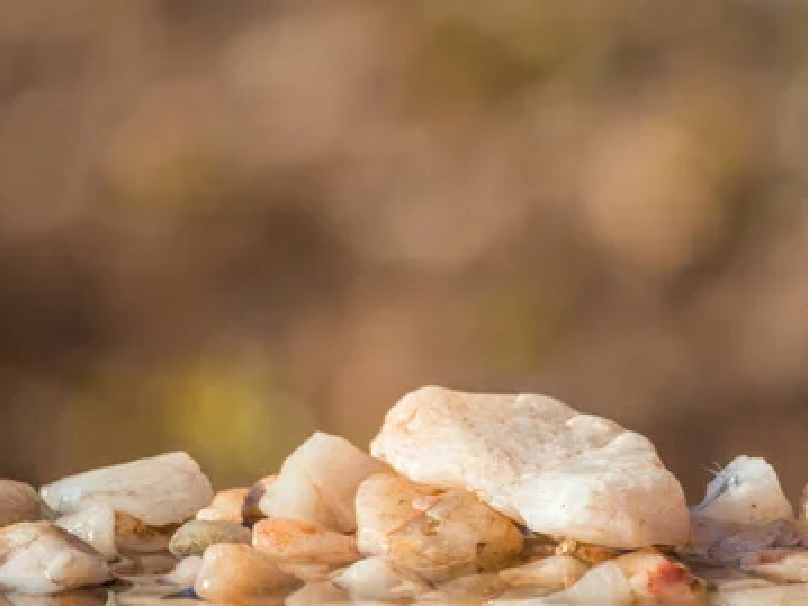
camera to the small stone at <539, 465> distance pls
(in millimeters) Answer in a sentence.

From the lens, the small stone at <539, 465> is about 688 millimeters away.

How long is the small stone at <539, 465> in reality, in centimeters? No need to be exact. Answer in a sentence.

The longest visible dimension of the small stone at <539, 465> is 8 centimeters.

